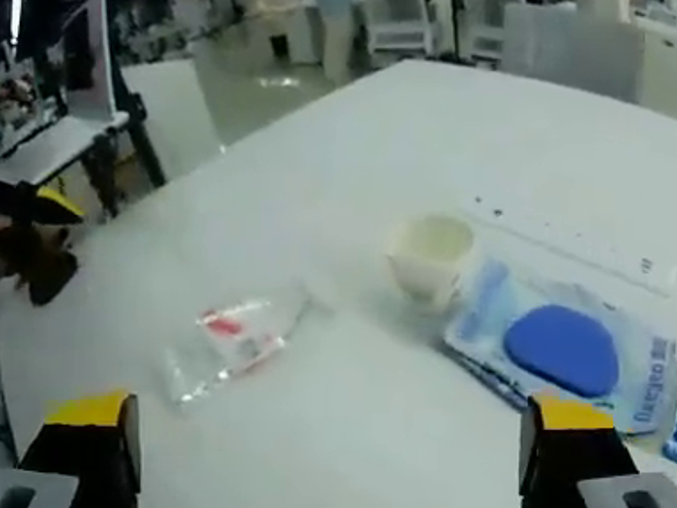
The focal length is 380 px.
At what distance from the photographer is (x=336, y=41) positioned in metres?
3.24

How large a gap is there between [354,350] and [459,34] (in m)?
3.67

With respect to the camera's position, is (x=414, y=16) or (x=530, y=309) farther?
(x=414, y=16)

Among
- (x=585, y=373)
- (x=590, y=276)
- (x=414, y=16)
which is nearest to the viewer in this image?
(x=585, y=373)

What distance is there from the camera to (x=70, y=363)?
0.34 meters

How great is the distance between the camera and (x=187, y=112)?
186.0cm

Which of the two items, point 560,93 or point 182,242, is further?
point 560,93

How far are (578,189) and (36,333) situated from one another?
30.40 inches

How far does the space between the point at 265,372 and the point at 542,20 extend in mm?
1123

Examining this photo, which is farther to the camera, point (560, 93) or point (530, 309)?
point (560, 93)

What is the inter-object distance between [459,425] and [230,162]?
56.8 cm

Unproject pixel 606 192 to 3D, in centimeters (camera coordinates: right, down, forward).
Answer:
(37.7, -7.9, 42.4)

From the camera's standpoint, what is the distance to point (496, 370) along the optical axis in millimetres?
273

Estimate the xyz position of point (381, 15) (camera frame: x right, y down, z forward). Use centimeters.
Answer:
(35.1, -182.9, 246.2)

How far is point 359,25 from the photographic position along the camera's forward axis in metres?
3.10

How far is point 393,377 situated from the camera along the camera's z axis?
29.8 centimetres

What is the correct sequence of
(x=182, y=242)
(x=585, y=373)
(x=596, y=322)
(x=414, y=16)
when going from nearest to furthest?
(x=585, y=373) < (x=596, y=322) < (x=182, y=242) < (x=414, y=16)

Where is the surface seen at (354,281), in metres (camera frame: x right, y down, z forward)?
(0.017, 0.028, 0.386)

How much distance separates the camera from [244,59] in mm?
4568

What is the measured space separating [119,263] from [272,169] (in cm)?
28.5

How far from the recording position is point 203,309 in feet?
1.26

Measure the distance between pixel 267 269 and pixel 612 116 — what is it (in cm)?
74.1

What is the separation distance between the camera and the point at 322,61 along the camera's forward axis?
3745 millimetres
